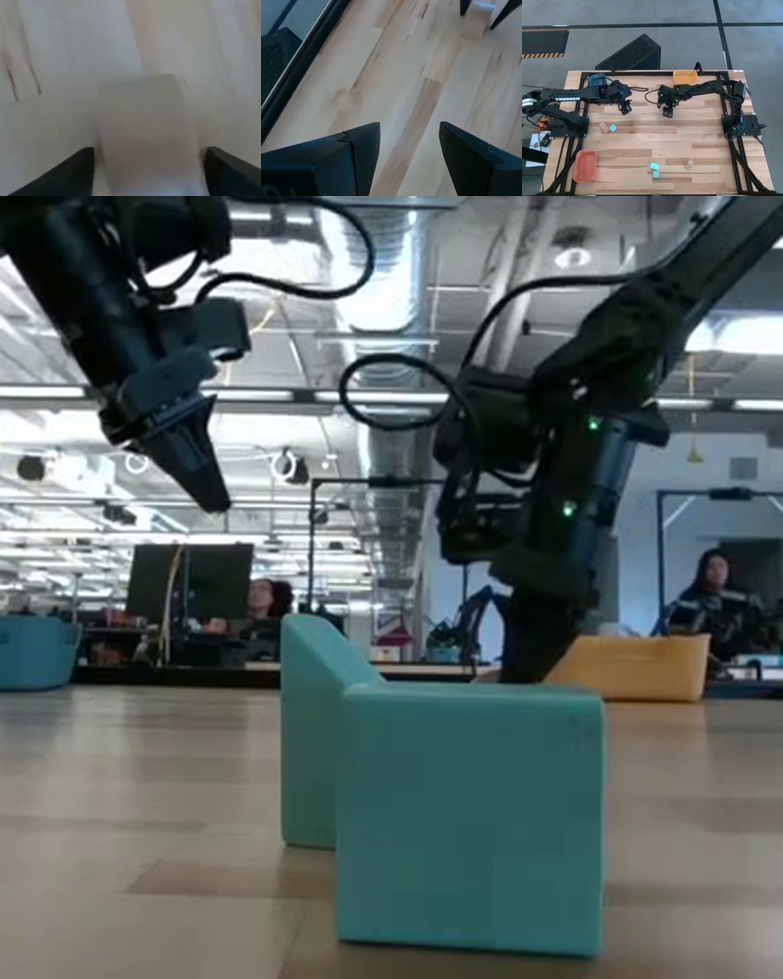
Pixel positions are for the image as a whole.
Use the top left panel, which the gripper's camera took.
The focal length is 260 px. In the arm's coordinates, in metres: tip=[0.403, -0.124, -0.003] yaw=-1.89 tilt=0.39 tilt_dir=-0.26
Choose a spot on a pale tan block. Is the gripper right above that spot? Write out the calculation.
Pale tan block: at (146, 155)
Where the gripper would land: (152, 159)
Gap right in the image ≈ -0.003 m
Gap up in the image ≈ 0.004 m
Image right, in the arm's axes = (cos(yaw), sin(yaw)) = (cos(-1.89), sin(-1.89)) = (-0.314, -0.949)
Image up, in the arm's axes = (-sin(yaw), cos(yaw)) = (0.949, -0.314)
Move = gap right · image right + gap up · image up = -0.003 · (-0.314, -0.949) + 0.004 · (0.949, -0.314) = (0.005, 0.002) m
Target = tip + move = (0.403, -0.124) + (0.005, 0.002) = (0.408, -0.122) m
Length of the move = √(0.005² + 0.002²) = 0.005 m
Lined up (within 0.02 m)? 0.005 < 0.02, so yes
